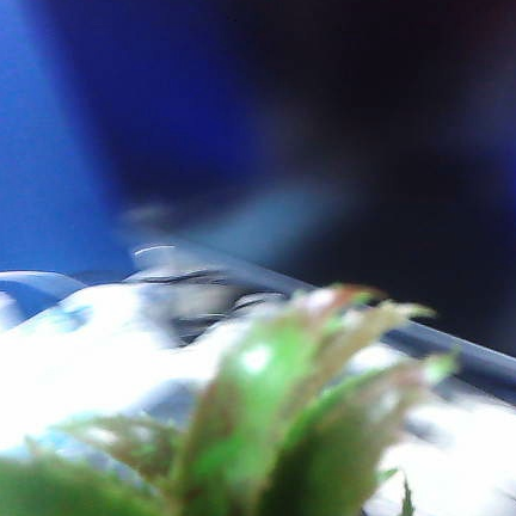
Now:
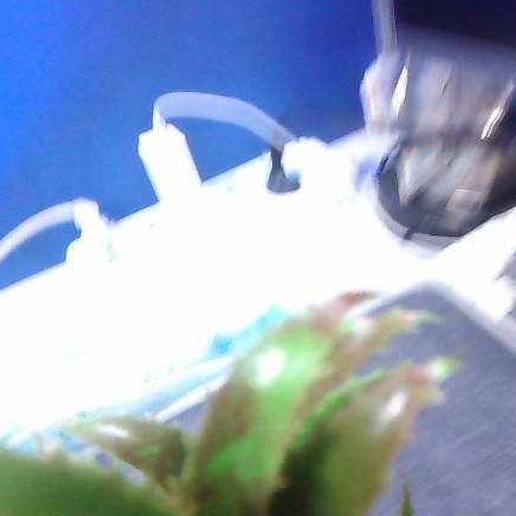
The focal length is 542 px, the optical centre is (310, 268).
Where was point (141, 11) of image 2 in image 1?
out of view
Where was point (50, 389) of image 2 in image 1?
out of view
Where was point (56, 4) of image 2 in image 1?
out of view
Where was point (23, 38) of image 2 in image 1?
out of view
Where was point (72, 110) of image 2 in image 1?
out of view
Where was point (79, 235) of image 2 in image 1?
out of view
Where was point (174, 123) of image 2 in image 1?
out of view
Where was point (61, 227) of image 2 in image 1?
out of view
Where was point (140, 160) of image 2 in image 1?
out of view
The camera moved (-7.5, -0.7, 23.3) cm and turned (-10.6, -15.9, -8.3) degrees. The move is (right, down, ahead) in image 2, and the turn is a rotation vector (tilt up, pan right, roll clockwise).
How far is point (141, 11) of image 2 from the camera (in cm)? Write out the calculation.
In image 1: out of view, so can't triangulate
Depth by eye ≈ 47.0 cm
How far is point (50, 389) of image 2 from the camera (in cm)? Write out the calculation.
In image 1: out of view, so can't triangulate
Depth by eye ≈ 34.5 cm
